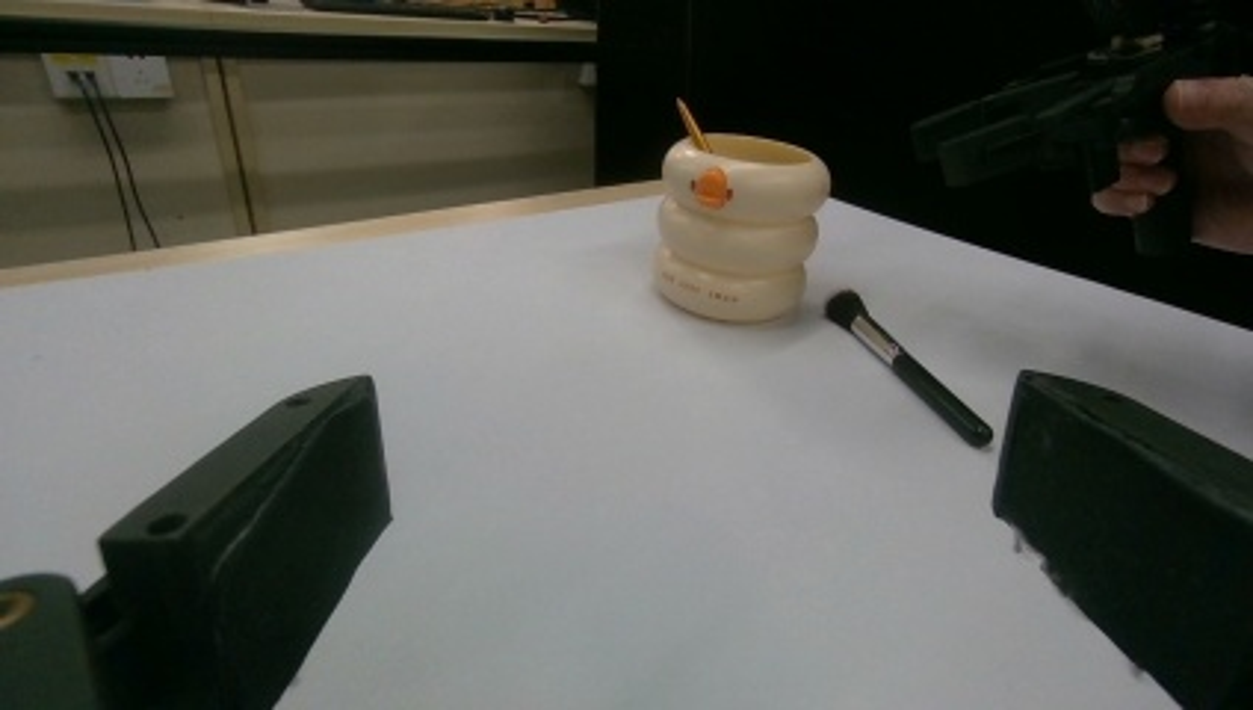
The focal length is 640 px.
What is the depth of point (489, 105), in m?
1.697
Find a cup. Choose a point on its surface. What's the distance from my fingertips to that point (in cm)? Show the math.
Where the fingertips would meet: pixel (681, 398), depth ≈ 11.4 cm
Cup: pixel (749, 187), depth ≈ 35.6 cm
Forward = object depth - fingertip depth = 35.6 - 11.4 = 24.2 cm
Right of the fingertips ≈ 5.8 cm
Down from the fingertips ≈ -10.1 cm
Total distance = √(forward² + right² + down²) = √(24.2² + 5.8² + (-10.1)²) = 26.9 cm
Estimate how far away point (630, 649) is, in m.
0.199
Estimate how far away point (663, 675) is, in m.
0.193
